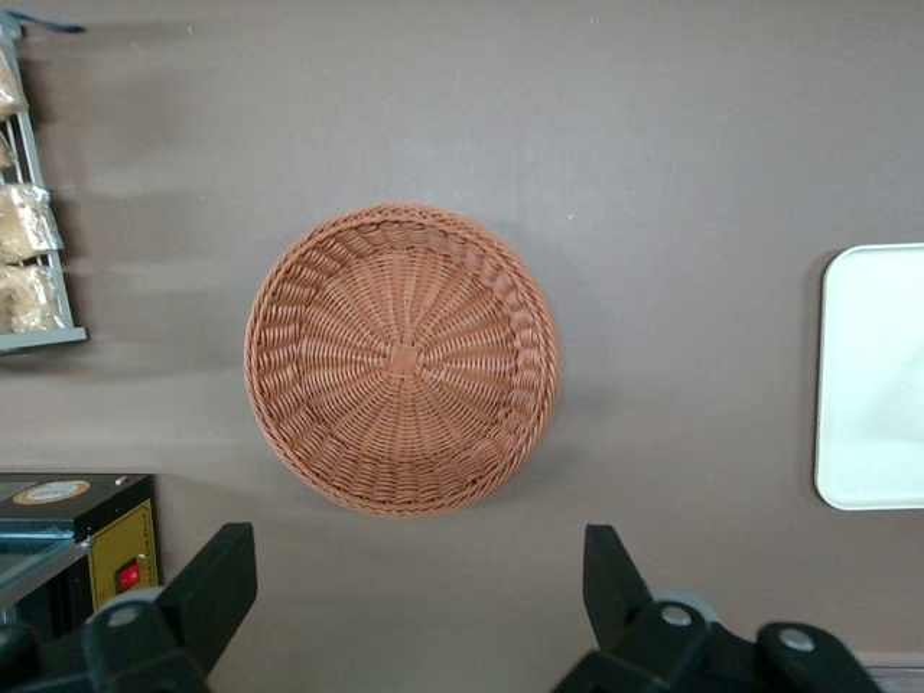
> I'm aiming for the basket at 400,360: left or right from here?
left
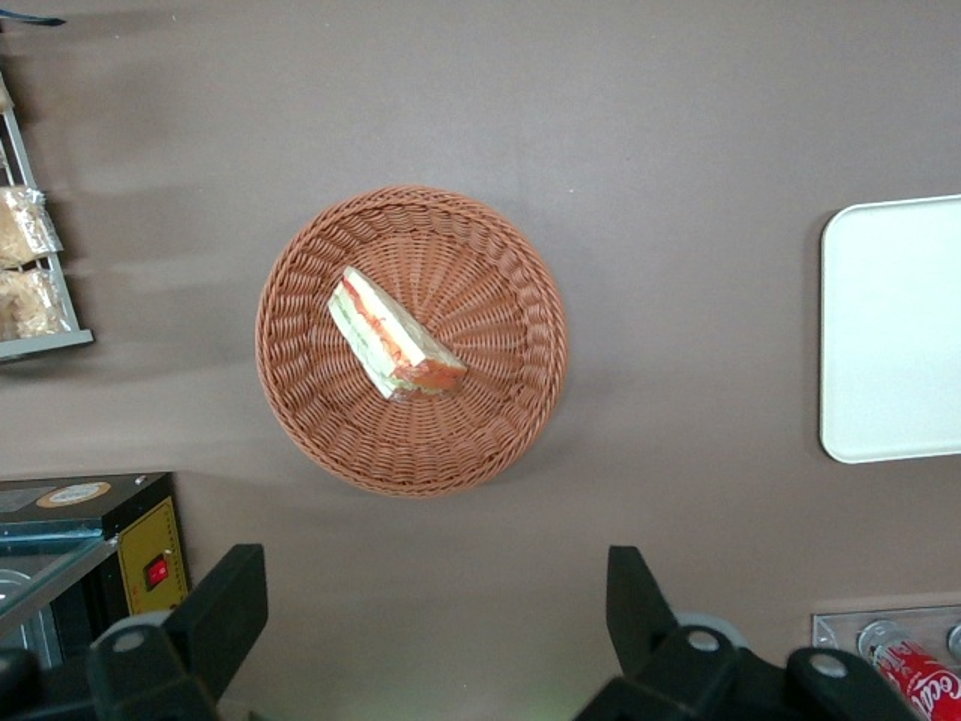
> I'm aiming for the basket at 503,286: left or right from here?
right
